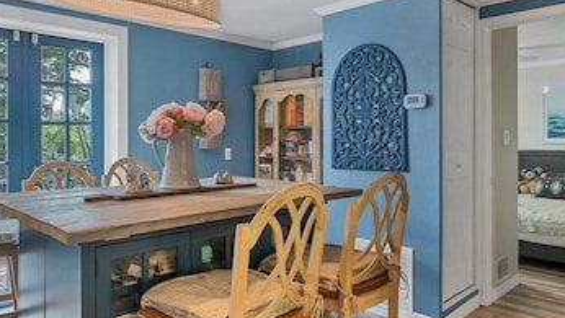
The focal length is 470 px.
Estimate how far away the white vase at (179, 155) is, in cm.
230.5
